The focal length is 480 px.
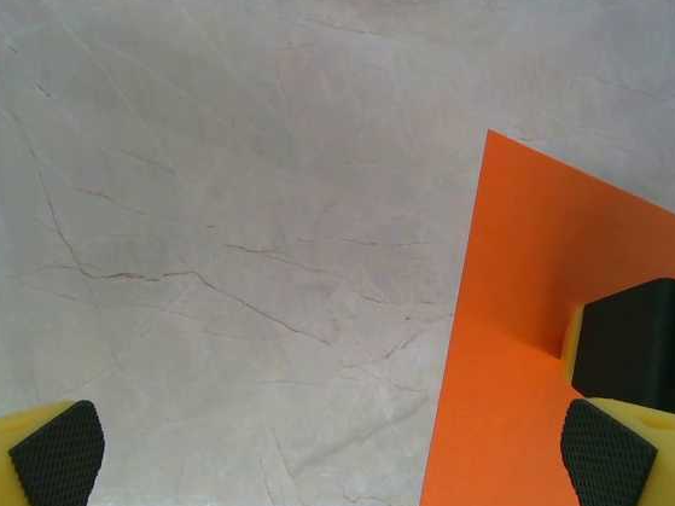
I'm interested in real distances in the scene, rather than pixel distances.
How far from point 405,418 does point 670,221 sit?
20.6 centimetres

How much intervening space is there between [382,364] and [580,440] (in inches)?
4.50

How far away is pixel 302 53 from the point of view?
189mm

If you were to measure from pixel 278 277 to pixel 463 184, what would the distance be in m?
0.098

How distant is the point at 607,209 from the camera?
0.259 meters

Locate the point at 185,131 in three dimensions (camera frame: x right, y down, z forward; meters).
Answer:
(-0.055, -0.044, 0.169)

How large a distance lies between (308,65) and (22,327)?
0.458 feet

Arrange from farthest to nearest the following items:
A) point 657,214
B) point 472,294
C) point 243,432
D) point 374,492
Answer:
point 657,214, point 472,294, point 374,492, point 243,432

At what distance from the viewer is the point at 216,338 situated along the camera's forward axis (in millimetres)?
171

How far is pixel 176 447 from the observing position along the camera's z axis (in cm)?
16.4

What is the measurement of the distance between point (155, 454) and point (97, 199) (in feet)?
0.293

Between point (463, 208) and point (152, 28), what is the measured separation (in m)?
0.148

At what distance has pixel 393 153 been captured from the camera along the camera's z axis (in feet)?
0.672

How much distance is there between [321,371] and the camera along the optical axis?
0.188 m

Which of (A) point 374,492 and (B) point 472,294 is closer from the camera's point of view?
(A) point 374,492

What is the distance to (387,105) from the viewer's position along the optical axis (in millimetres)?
204

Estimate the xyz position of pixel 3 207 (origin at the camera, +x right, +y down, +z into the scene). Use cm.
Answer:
(-10.6, -1.4, 14.5)

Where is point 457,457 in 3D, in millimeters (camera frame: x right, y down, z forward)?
(53, 91, 212)

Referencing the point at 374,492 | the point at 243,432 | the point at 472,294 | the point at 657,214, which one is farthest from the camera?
the point at 657,214

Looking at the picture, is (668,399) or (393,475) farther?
(393,475)

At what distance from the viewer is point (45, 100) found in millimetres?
151

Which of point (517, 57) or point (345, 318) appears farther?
point (517, 57)

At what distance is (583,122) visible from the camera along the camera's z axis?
25.5 cm
